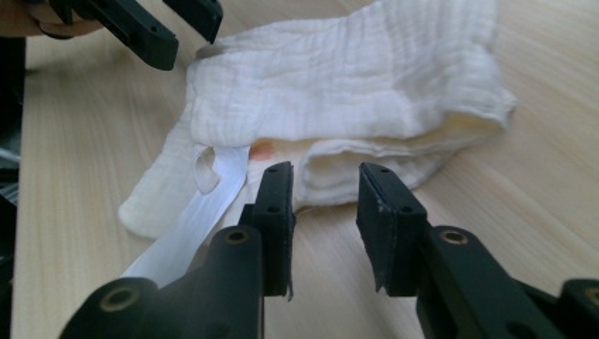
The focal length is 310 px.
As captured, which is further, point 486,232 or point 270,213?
point 486,232

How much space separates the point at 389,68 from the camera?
0.419 feet

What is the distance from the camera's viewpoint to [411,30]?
0.126 metres

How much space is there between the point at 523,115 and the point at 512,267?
0.081m

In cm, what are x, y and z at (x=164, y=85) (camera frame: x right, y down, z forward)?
(-10.1, -6.3, 23.0)

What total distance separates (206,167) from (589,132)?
7.31 inches

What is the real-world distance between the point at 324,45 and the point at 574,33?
0.151 metres

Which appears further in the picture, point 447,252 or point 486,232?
point 486,232

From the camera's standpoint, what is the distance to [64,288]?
0.495 feet

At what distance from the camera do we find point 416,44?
0.121 meters

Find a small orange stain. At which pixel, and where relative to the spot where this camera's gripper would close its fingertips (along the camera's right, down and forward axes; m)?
(262, 149), offset (-0.026, -0.016, 0.031)

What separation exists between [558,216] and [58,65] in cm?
38.3

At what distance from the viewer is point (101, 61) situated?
0.271m

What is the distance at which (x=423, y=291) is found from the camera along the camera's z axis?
2.81 inches

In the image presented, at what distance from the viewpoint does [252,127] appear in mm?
146

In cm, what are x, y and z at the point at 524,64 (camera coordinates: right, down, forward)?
(12.8, -6.0, 17.3)

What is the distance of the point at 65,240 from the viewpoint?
167 mm

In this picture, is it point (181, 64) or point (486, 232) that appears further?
point (181, 64)
